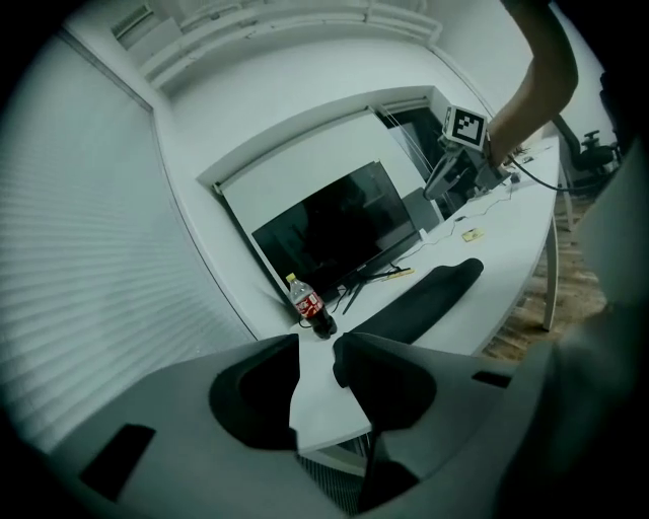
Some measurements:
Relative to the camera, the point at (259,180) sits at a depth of 882 mm.
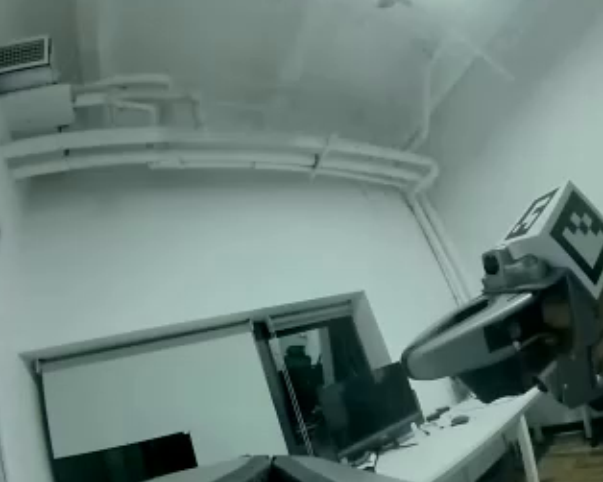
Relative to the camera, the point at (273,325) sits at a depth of 1920 mm.
